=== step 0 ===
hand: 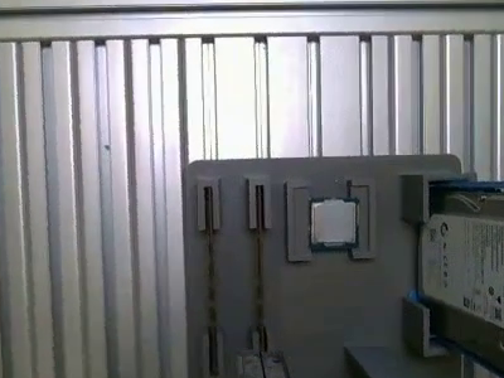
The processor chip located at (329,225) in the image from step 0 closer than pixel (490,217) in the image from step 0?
nope

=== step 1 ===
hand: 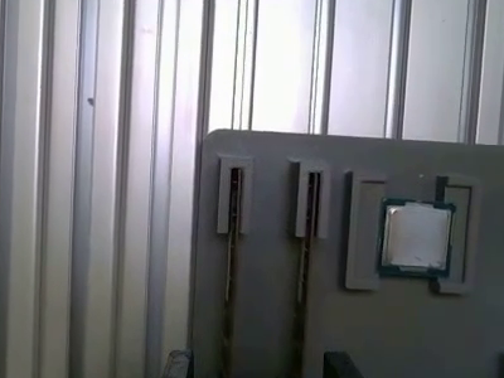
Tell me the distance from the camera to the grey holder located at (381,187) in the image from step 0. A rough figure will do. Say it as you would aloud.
thirty-eight centimetres

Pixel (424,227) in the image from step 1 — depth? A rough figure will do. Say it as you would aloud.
twenty-four centimetres

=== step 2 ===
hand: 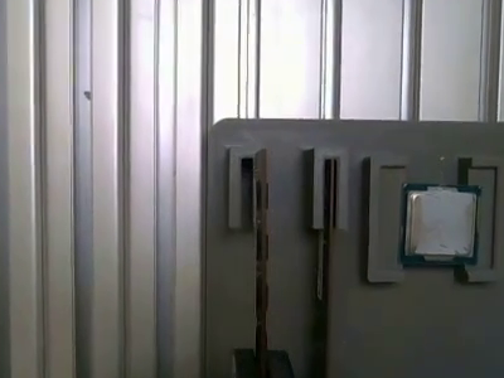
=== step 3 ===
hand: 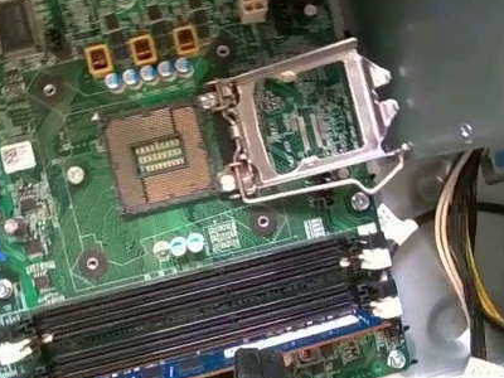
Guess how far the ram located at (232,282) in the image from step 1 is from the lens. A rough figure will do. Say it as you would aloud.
twenty-five centimetres

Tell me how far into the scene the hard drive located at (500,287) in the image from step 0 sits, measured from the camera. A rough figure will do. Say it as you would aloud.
twenty-eight centimetres

